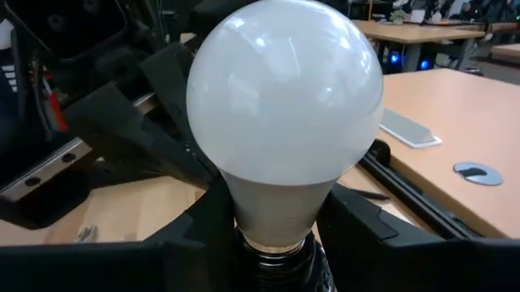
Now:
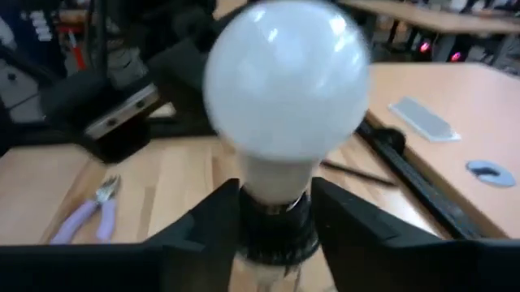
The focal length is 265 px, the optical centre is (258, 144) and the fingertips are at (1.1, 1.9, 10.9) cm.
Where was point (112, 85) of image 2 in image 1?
[45, 138]
